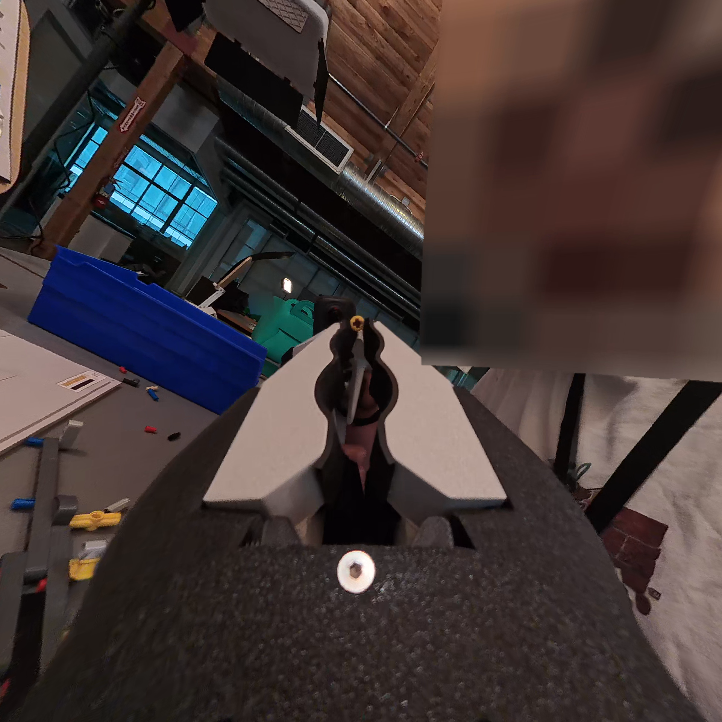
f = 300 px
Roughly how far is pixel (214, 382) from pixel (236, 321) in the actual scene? 2492 millimeters
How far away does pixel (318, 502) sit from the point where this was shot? 71 millimeters
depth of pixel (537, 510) 63 millimeters
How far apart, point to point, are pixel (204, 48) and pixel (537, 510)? 5213 millimeters
